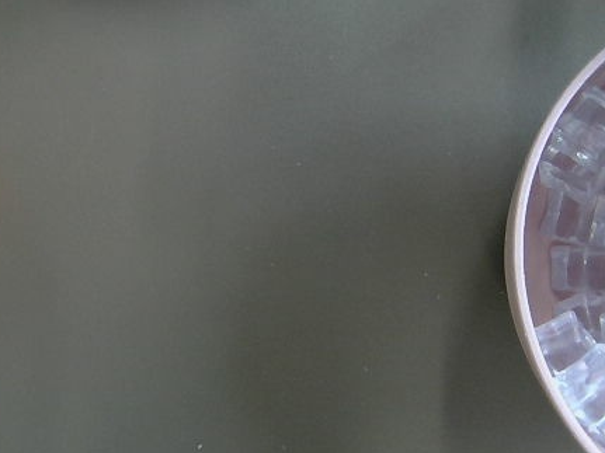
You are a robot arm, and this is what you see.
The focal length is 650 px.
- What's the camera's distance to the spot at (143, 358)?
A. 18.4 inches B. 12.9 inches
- B
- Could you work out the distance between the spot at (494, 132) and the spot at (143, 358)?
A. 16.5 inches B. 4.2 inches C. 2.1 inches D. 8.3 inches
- D
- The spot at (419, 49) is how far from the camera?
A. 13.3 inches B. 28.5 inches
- A
